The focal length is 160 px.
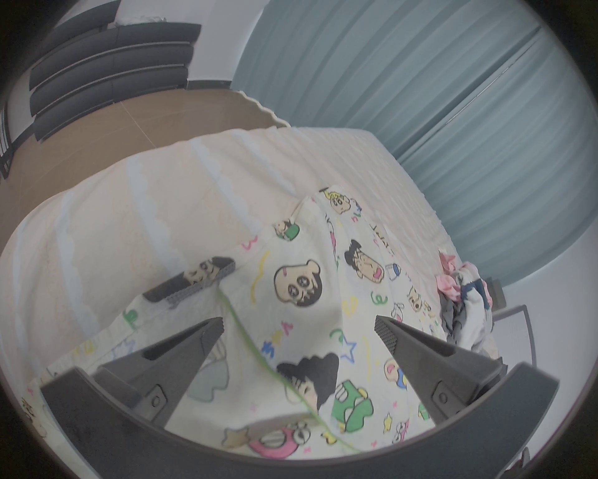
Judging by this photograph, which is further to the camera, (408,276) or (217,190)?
(408,276)

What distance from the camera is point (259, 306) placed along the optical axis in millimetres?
114

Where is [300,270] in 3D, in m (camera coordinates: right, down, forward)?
(0.002, 0.027, 0.141)

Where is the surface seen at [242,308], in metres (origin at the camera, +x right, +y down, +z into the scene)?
(-0.041, 0.050, 0.108)

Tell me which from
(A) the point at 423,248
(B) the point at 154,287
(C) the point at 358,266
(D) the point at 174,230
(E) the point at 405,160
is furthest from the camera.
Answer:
(E) the point at 405,160

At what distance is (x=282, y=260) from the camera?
0.142m

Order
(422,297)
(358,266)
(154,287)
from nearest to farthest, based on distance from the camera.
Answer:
1. (154,287)
2. (358,266)
3. (422,297)

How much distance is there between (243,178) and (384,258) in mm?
225

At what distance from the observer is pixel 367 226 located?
9.47 inches

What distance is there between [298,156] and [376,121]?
1.078 metres

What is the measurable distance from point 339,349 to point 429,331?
0.745 ft

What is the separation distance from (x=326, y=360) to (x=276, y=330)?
0.154 ft

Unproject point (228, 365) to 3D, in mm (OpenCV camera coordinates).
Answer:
(-46, 84, 85)

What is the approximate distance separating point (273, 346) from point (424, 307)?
10.68 inches

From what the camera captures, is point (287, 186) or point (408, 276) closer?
point (287, 186)

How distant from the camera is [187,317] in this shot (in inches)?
3.43

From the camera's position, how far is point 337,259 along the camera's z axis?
18.1 cm

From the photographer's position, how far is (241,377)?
0.084 meters

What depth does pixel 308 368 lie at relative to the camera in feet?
0.323

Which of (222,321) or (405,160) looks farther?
(405,160)

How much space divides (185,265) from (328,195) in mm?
199

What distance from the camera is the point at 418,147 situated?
0.831m

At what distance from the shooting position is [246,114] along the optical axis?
3.455 ft
